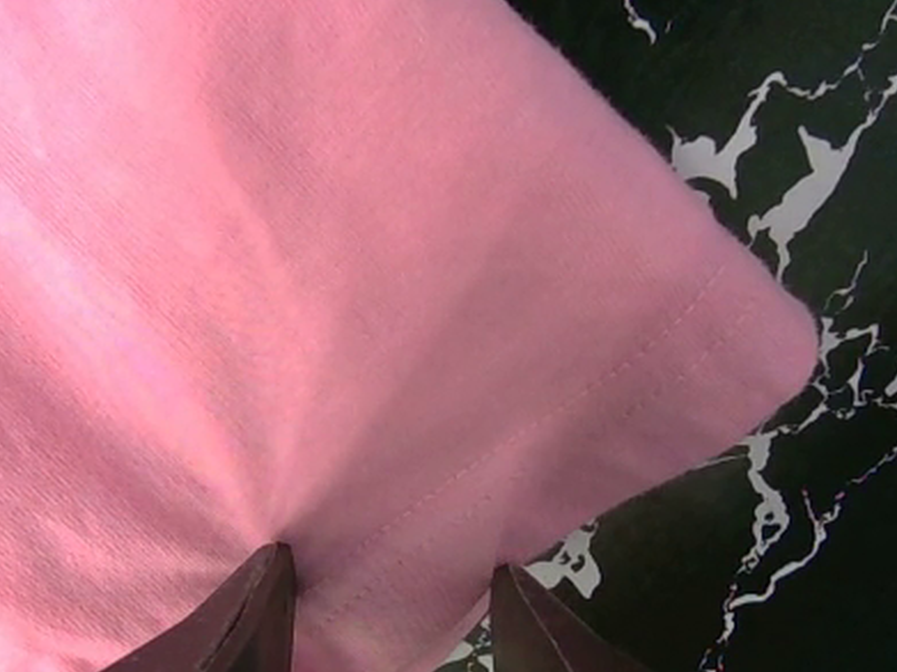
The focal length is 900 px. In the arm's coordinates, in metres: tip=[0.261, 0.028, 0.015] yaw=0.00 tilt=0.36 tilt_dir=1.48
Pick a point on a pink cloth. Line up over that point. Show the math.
Pink cloth: at (118, 248)
Where the gripper would land: (388, 583)
Offset right in the picture ≈ -0.034 m
Offset up in the picture ≈ 0.058 m
Picture right, in the arm's axes = (cos(yaw), sin(yaw)) = (cos(0.00), sin(0.00)) = (1.000, 0.000)
Picture up, in the arm's axes = (-sin(yaw), cos(yaw)) = (0.000, 1.000)
Move = offset right × picture right + offset up × picture up = -0.034 × (1.000, 0.000) + 0.058 × (0.000, 1.000) = (-0.034, 0.058) m
New position = tip + move = (0.261, 0.028) + (-0.034, 0.058) = (0.227, 0.086) m
Distance to move = √((-0.034)² + 0.058²) = 0.067 m
Lined up before moving (within 0.02 m)? 0.067 ≥ 0.02, so no
